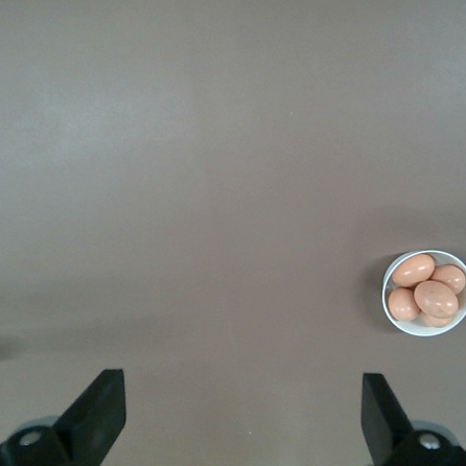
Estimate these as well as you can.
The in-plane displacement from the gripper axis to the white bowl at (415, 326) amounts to 0.206 m right and 0.109 m down.
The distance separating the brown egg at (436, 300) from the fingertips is 0.391 m.
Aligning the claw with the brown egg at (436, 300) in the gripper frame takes 0.213 m right and 0.060 m down.
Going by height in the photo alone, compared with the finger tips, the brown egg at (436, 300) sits higher.
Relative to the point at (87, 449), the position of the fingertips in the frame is higher.
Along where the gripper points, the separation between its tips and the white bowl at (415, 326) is 0.367 m.
